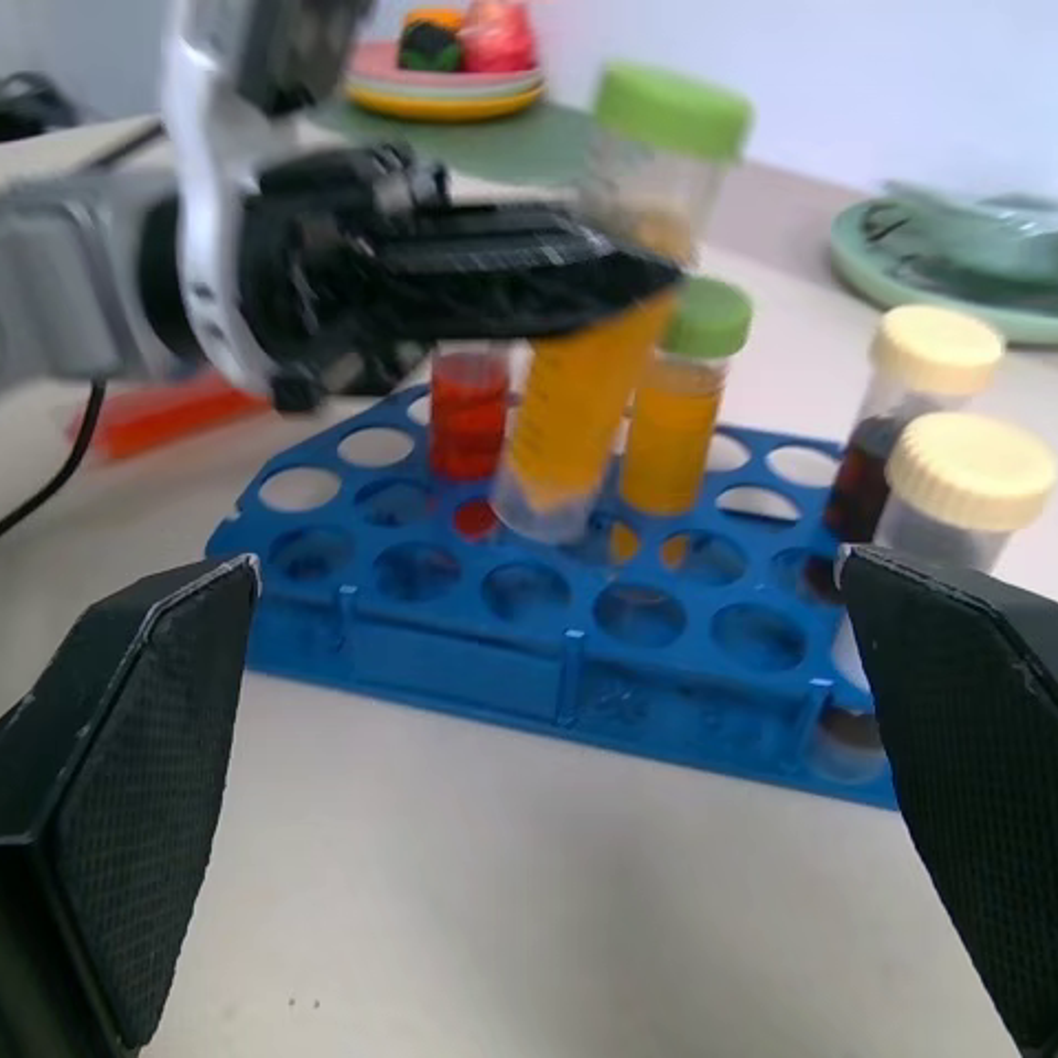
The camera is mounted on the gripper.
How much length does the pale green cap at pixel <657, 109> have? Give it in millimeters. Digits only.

34

